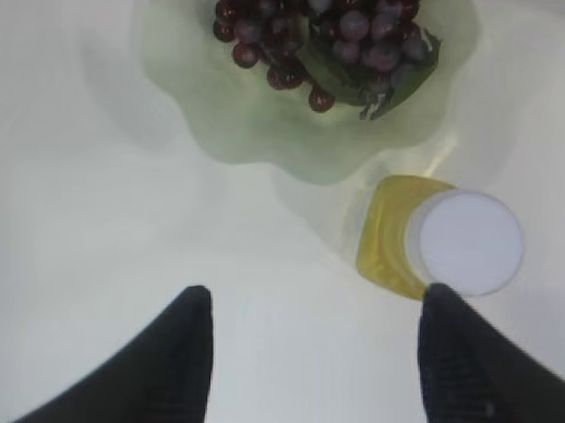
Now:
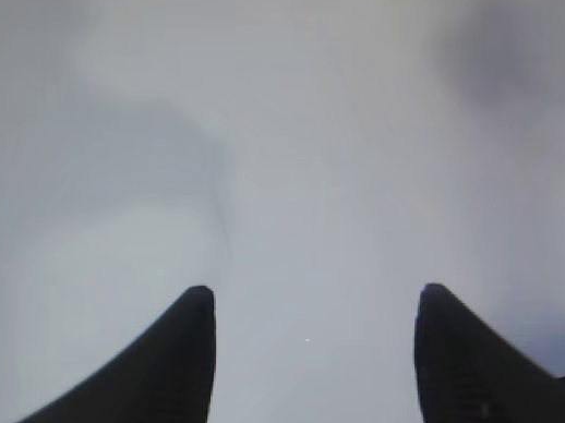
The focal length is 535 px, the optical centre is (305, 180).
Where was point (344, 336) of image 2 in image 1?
out of view
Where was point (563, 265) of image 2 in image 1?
out of view
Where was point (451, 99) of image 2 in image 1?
hidden
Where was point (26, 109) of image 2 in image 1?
out of view
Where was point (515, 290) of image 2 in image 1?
out of view
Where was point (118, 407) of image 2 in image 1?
on the gripper
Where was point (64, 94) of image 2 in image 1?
hidden
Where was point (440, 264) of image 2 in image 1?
out of view
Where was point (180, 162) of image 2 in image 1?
out of view
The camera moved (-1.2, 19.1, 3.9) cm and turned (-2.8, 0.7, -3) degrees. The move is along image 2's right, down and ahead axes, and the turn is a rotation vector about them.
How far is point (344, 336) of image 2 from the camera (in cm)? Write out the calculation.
Same point in image 1: out of view, so can't triangulate
Estimated depth ≈ 34.4 cm
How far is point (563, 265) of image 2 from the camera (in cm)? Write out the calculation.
Same point in image 1: out of view, so can't triangulate
Estimated depth ≈ 34.9 cm
